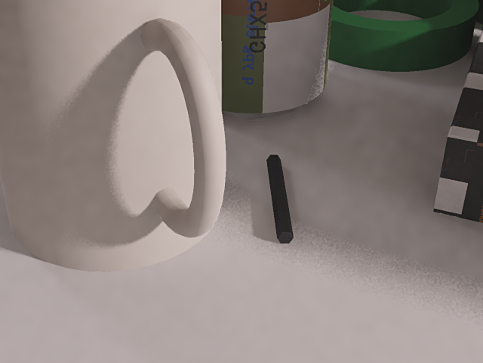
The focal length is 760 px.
Which is further into the scene, the spot at pixel [329, 72] or the mug near [111, 128]? the spot at pixel [329, 72]
Is the spot at pixel [210, 119] further away from the camera than the spot at pixel [349, 93]? Return a boolean. false
does the spot at pixel [276, 221] sit further than 80 centimetres away from the lens
Return a boolean. false
Where along the depth axis is the spot at pixel [102, 241], counting from the camera? 27.6 centimetres
Need depth of the spot at pixel [216, 188] from the camera. 23.5 centimetres
